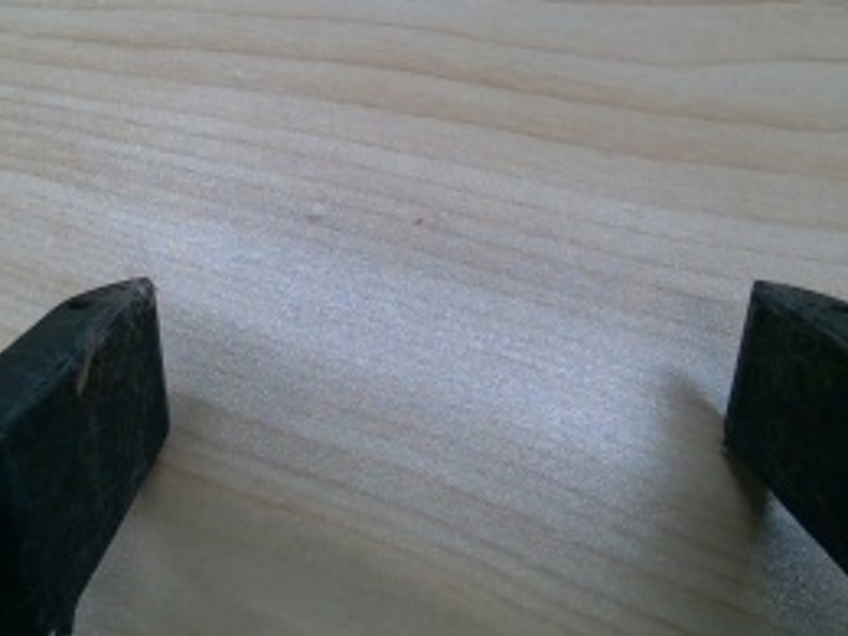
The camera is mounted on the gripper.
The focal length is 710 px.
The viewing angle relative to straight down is 26 degrees.
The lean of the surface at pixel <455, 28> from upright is 90 degrees.
